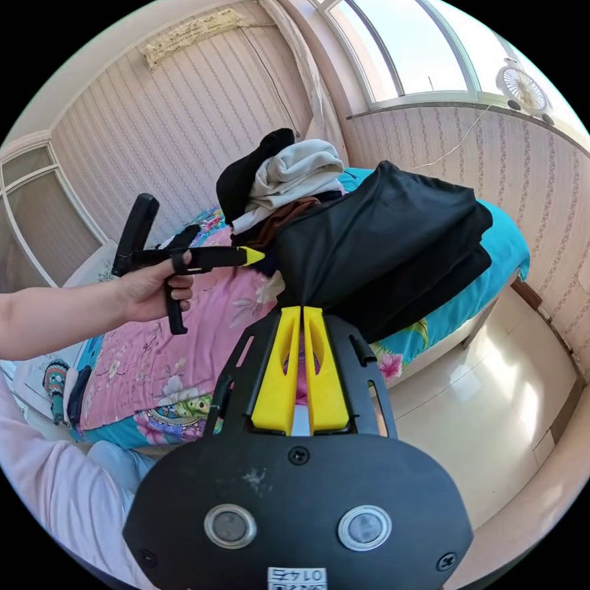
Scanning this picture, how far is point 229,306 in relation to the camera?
392 millimetres

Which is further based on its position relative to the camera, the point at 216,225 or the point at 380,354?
the point at 216,225

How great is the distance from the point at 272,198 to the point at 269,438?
1.335 ft

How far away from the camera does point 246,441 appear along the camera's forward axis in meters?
0.044

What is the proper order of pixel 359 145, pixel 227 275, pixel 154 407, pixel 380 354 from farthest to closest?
pixel 359 145
pixel 227 275
pixel 154 407
pixel 380 354

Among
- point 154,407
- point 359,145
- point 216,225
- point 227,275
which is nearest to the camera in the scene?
point 154,407

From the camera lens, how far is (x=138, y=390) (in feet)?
1.128

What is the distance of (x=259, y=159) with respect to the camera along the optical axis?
32.7cm

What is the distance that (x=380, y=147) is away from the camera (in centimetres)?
111.1

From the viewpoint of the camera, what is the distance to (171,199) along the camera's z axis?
148.0 cm

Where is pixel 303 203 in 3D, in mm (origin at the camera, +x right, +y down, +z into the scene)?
(19, -205, 398)

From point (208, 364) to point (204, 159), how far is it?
1.826 m

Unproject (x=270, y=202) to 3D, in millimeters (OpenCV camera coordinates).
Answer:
(-54, -201, 382)

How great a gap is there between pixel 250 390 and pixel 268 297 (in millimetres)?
303

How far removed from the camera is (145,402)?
318mm

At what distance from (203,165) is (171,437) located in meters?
1.930

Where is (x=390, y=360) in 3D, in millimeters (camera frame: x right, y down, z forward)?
(148, 99, 257)

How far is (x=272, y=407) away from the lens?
0.060 m

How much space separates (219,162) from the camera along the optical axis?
4.569ft

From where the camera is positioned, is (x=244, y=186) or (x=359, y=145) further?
(x=359, y=145)

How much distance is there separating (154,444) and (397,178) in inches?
30.28

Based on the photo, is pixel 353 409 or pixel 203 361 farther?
pixel 203 361
